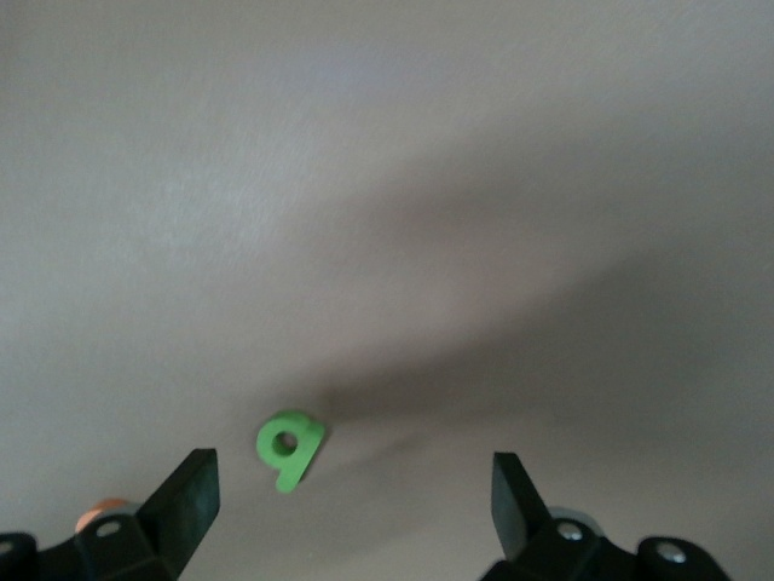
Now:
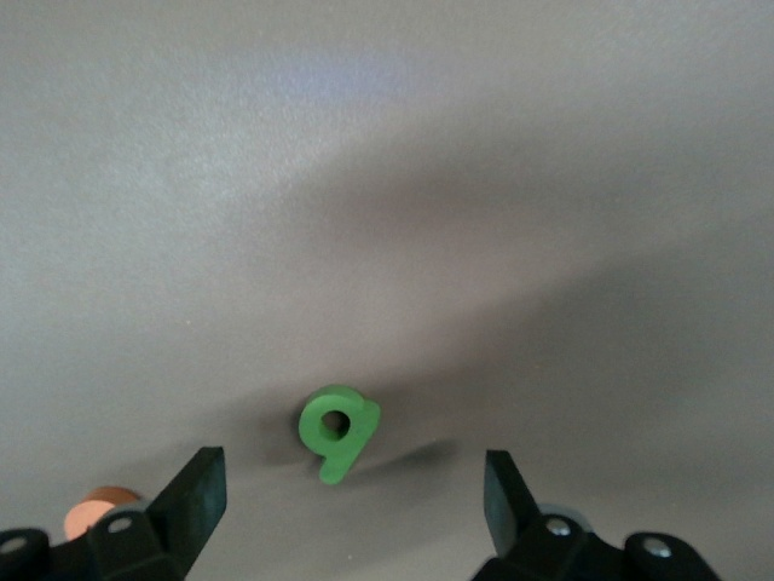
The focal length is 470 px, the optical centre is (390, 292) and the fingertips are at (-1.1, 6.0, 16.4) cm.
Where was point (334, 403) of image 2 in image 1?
[283, 426]
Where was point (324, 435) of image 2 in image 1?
[277, 451]
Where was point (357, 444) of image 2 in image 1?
[304, 460]
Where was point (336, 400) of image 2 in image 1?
[285, 423]
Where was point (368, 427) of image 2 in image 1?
[312, 445]
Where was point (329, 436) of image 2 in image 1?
[281, 452]
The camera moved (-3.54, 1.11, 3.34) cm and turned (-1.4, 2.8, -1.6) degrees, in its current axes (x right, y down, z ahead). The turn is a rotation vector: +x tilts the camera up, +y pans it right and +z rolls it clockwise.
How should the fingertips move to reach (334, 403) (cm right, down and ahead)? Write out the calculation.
Match in image 1: (283, 426)
Lens distortion: small
Without the rotation = (283, 426) rotated by (1.4, -2.8, 1.6) degrees = (256, 412)
Parallax in x = 256 - 334 = -78 px
Pixels from centre = 256 - 390 = -134 px
Depth = (focal length * move right - pixels from centre * move ahead) / parallax = (470 * (-3.54) - (-134) * 3.34) / (-78) = (-1663.8 - (-447.56)) / (-78) = -1216.24 / (-78) = 15.6 cm
Right of the camera = (x - centre x) * depth / focal length = (334 - 390) * 15.6 / 470 = -1.9 cm
Down from the camera = (y - centre y) * depth / focal length = (403 - 292) * 15.6 / 470 = 3.7 cm
Offset = (right, down, depth) - fingertips = (-1.9, 3.7, 15.6) - (-1.1, 6.0, 16.4) = (-0.8, -2.3, -0.8) cm
If I closed now, would that point be between the fingertips? no
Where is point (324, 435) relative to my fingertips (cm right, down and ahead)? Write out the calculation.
Match in image 1: (277, 451)
Lens distortion: small
Without the rotation = (277, 451) rotated by (1.4, -2.8, 1.6) degrees = (249, 437)
Parallax in x = 249 - 324 = -75 px
Pixels from centre = 249 - 390 = -141 px
Depth = (focal length * move right - pixels from centre * move ahead) / parallax = (470 * (-3.54) - (-141) * 3.34) / (-75) = (-1663.8 - (-470.94)) / (-75) = -1192.86 / (-75) = 15.9 cm
Right of the camera = (x - centre x) * depth / focal length = (324 - 390) * 15.9 / 470 = -2.2 cm
Down from the camera = (y - centre y) * depth / focal length = (435 - 292) * 15.9 / 470 = 4.8 cm
Offset = (right, down, depth) - fingertips = (-2.2, 4.8, 15.9) - (-1.1, 6.0, 16.4) = (-1.1, -1.2, -0.5) cm
If I closed now, would that point be between the fingertips? maybe
